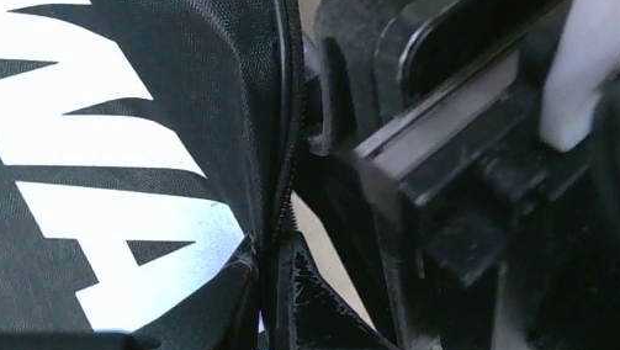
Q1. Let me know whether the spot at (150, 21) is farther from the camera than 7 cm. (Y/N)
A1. Y.

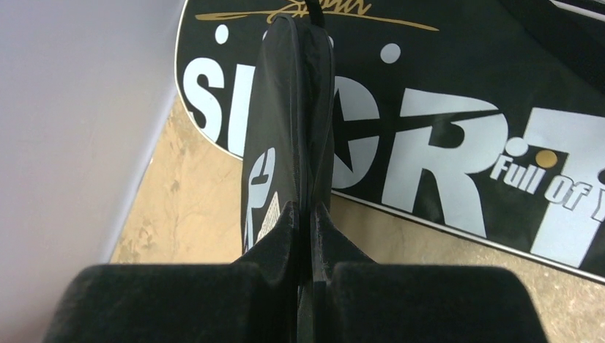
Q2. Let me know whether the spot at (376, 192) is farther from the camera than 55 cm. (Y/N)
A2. N.

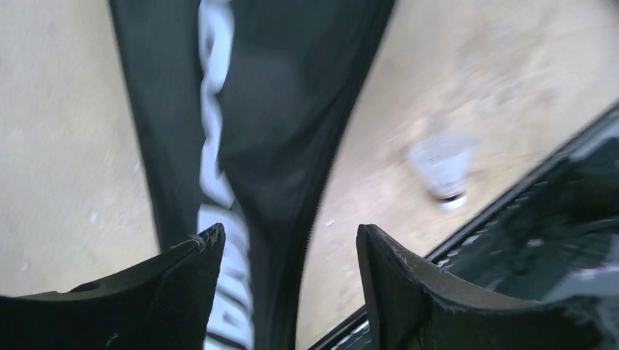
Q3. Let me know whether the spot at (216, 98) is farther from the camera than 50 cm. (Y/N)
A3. N.

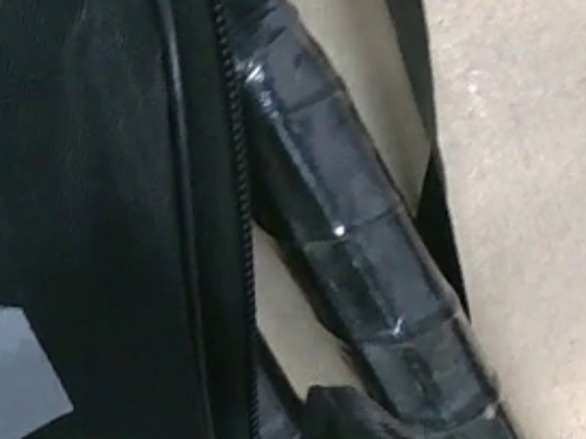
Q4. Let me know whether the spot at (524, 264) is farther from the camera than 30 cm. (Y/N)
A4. N.

